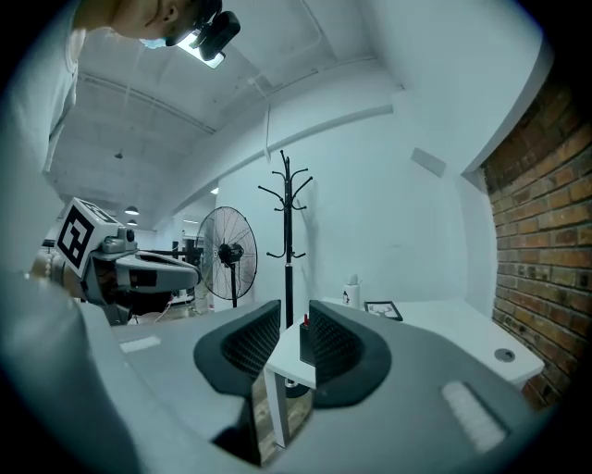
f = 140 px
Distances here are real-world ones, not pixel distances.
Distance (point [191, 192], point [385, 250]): 320 centimetres
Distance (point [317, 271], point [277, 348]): 65 centimetres
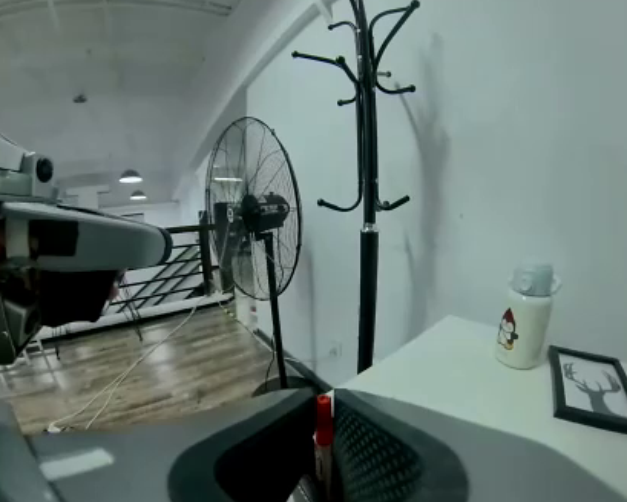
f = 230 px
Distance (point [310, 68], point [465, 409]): 141 centimetres
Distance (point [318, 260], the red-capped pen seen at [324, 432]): 103 centimetres
